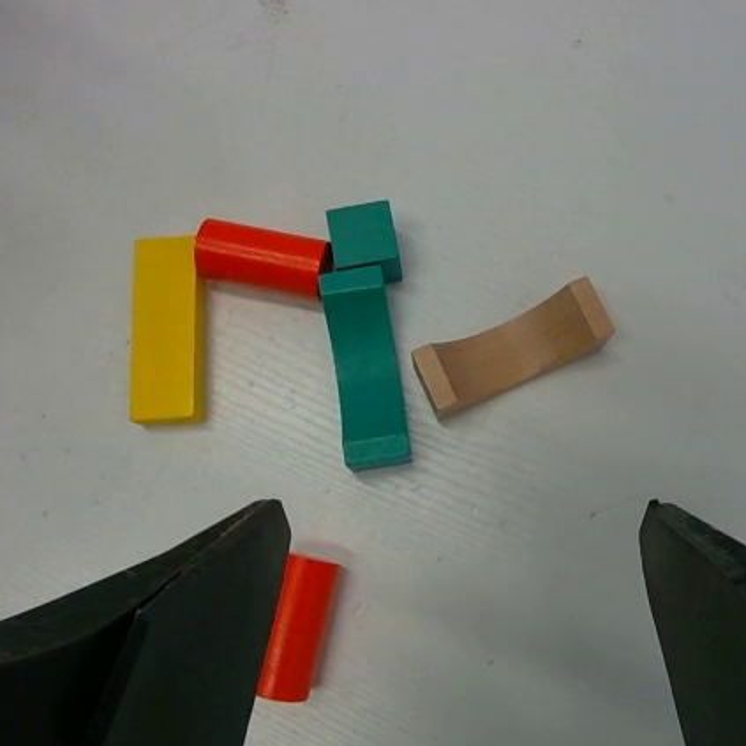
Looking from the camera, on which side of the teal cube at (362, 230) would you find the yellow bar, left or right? left
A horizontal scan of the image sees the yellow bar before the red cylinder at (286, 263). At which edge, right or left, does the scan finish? right
